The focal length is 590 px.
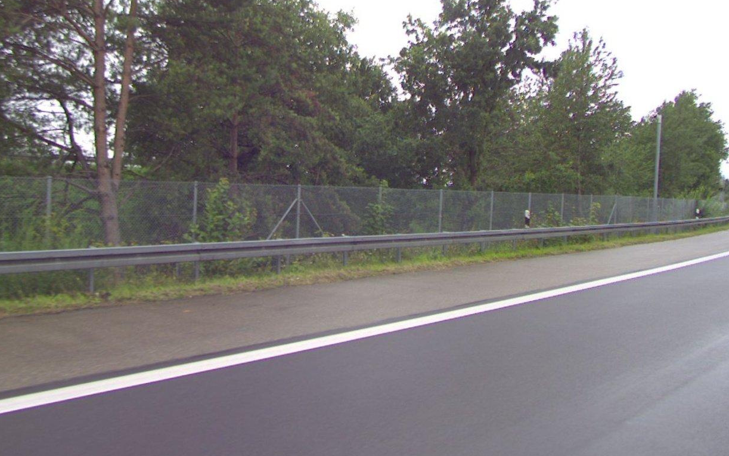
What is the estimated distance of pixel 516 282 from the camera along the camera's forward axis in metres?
12.1

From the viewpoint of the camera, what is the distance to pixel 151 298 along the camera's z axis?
8.85 metres

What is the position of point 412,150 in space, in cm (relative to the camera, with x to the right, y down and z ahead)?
(183, -294, 2375)

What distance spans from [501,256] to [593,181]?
23.9 m

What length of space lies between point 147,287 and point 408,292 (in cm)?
443

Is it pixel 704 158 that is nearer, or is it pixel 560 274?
pixel 560 274

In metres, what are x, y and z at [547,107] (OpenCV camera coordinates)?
(9.68, -6.25, 33.37)

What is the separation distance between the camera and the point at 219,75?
1403 centimetres

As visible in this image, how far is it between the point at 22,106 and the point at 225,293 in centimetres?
735

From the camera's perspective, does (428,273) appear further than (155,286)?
Yes

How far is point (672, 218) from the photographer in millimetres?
33795

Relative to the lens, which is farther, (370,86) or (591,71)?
(370,86)

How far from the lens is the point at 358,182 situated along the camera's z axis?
26766 millimetres

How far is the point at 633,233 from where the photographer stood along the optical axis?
29.1 metres

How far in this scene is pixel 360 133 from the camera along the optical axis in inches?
981

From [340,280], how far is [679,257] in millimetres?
11622

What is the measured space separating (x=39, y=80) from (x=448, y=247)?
1159 centimetres

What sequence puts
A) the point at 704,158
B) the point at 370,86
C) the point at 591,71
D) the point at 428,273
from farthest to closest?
the point at 704,158
the point at 370,86
the point at 591,71
the point at 428,273

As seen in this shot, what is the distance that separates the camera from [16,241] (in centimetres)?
845

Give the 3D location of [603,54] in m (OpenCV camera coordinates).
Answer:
(13.11, -9.36, 34.89)

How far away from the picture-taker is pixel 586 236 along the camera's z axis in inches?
958

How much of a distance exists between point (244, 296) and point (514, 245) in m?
12.1

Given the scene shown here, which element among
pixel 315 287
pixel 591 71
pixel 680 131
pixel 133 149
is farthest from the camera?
pixel 680 131
